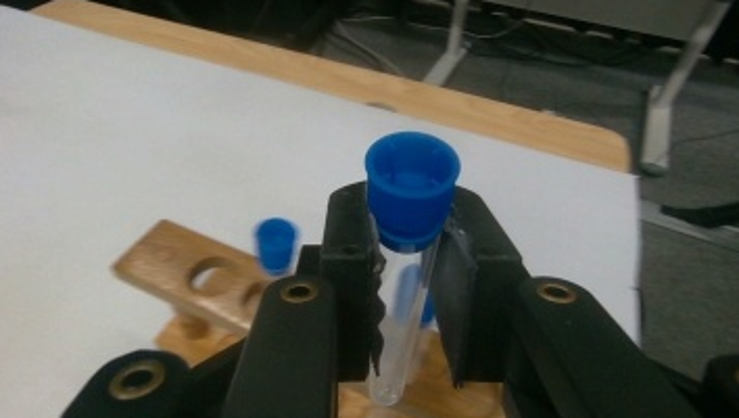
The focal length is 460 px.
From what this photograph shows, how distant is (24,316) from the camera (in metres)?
0.278

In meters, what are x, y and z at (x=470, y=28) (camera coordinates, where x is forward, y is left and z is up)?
(1.978, -0.442, 0.792)

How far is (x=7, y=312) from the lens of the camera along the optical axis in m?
0.280

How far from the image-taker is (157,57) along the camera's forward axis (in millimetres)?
507

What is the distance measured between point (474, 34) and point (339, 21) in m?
0.596

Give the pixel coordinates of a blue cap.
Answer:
(412, 207)

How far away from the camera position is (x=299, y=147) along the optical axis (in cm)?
40.4

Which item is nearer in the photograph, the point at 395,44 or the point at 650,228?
the point at 650,228

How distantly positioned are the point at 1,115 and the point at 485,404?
0.496 m

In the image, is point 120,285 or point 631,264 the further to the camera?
point 631,264

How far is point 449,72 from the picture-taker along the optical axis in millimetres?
1686

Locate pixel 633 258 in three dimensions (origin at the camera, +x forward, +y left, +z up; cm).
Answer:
(33.2, -19.0, -3.5)

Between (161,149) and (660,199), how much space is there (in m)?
1.332

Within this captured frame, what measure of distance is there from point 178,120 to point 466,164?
272 millimetres

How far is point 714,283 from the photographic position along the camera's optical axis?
109.8 cm

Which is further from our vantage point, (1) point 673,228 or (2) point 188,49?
(1) point 673,228

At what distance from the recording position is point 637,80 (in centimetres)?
172.8

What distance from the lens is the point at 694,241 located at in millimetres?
1188
